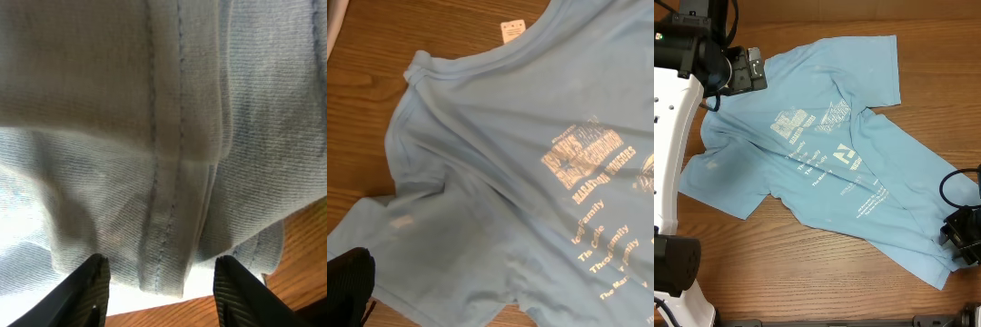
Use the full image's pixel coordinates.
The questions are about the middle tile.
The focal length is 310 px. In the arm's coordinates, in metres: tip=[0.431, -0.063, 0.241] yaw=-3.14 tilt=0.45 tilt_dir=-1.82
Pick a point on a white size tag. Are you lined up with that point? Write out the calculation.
White size tag: pixel (513, 28)
Going straight down, the gripper lands at: (494, 183)
Offset right in the picture ≈ 0.019 m
Offset up in the picture ≈ 0.167 m
Picture right, in the arm's axes = (cos(yaw), sin(yaw)) = (cos(-3.14), sin(-3.14)) = (-1.000, -0.002)
Picture up, in the arm's axes = (-sin(yaw), cos(yaw)) = (0.002, -1.000)
Move = offset right * picture right + offset up * picture up = 0.019 * (-1.000, -0.002) + 0.167 * (0.002, -1.000) = (-0.019, -0.167) m
Target = tip + move = (0.431, -0.063) + (-0.019, -0.167) = (0.412, -0.230) m
Distance to move = sqrt((-0.019)^2 + (-0.167)^2) = 0.168 m
Lined up (within 0.02 m)? 0.168 >= 0.02, so no
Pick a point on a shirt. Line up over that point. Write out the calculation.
Shirt: pixel (597, 146)
Going straight down, the gripper lands at: (494, 183)
Offset right in the picture ≈ 0.115 m
Offset up in the picture ≈ 0.041 m
Picture right, in the arm's axes = (cos(yaw), sin(yaw)) = (cos(-3.14), sin(-3.14)) = (-1.000, -0.002)
Picture up, in the arm's axes = (-sin(yaw), cos(yaw)) = (0.002, -1.000)
Move = offset right * picture right + offset up * picture up = 0.115 * (-1.000, -0.002) + 0.041 * (0.002, -1.000) = (-0.115, -0.041) m
Target = tip + move = (0.431, -0.063) + (-0.115, -0.041) = (0.316, -0.104) m
Distance to move = sqrt((-0.115)^2 + (-0.041)^2) = 0.122 m
Already lined up (within 0.02 m)? 0.122 >= 0.02, so no
